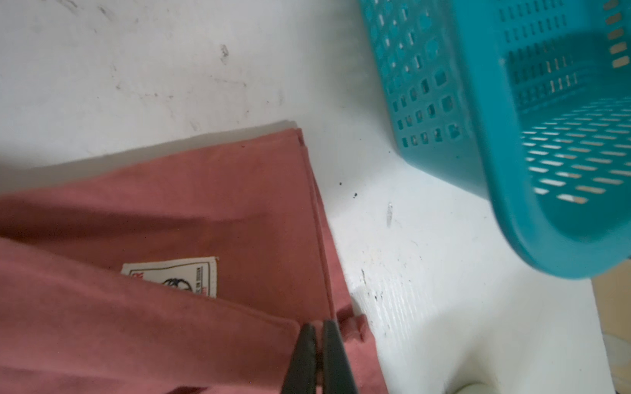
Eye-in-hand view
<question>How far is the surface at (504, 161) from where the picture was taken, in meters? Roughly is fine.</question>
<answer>roughly 0.07 meters</answer>
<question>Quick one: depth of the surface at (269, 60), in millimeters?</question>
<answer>roughly 153 millimeters</answer>
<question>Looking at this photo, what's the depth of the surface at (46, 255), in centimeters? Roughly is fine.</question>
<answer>roughly 11 centimeters</answer>
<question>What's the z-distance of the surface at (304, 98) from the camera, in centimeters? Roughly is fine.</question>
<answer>roughly 16 centimeters</answer>
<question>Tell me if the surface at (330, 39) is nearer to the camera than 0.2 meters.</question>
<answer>yes</answer>
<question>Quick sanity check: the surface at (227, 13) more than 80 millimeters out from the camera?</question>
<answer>yes</answer>
